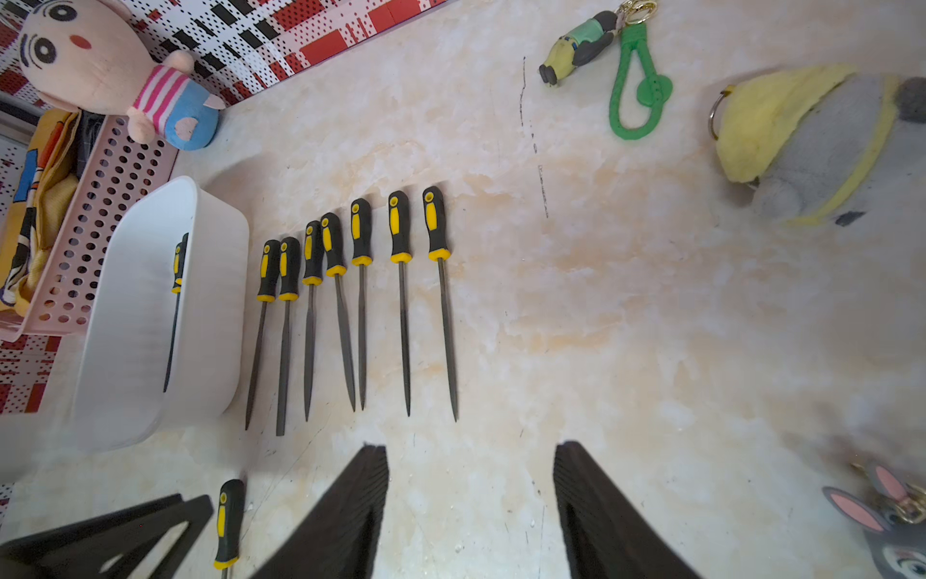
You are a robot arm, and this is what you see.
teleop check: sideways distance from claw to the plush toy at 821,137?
right by 15.8 cm
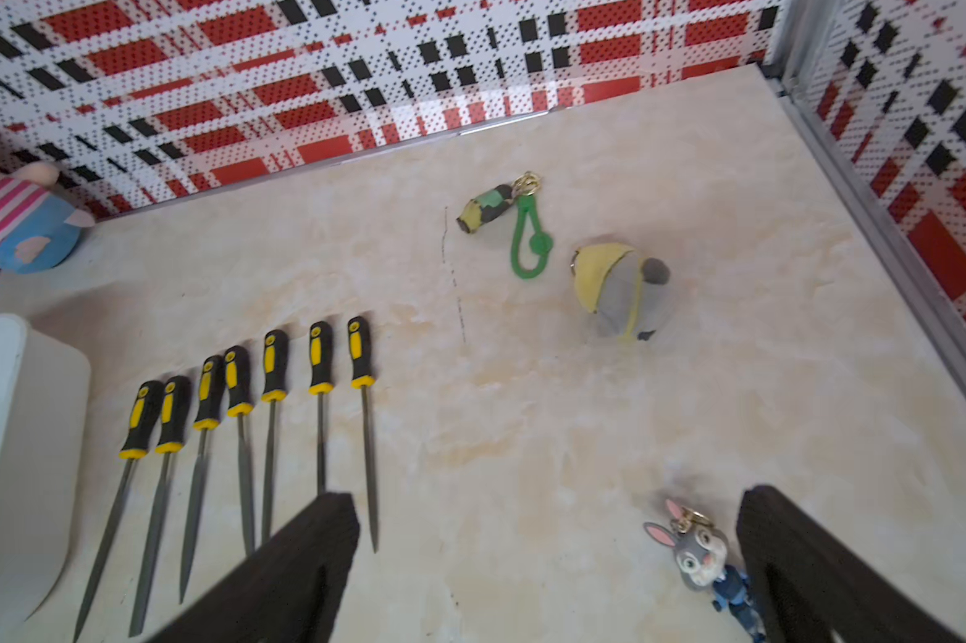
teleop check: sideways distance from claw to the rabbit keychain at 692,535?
right by 8.8 cm
